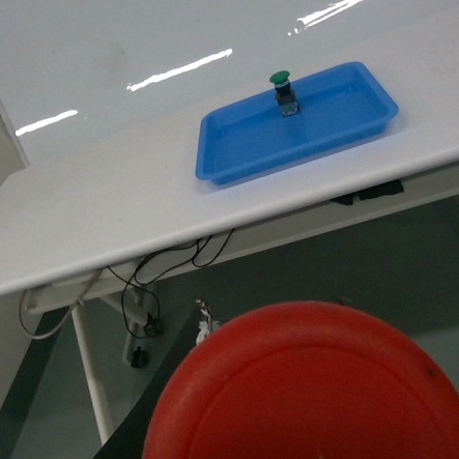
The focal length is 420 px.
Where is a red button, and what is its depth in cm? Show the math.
Location: (310, 386)
Endpoints: (169, 380), (450, 380)
Size in pixels = 450 − 169 = 281 px
Physical size ≈ 5.0 cm
Distance = focal length × physical size ÷ size in pixels = 420 × 5.0 ÷ 281 = 7.5 cm
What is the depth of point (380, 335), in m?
0.074
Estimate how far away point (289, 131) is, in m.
0.738
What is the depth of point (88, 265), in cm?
68.2
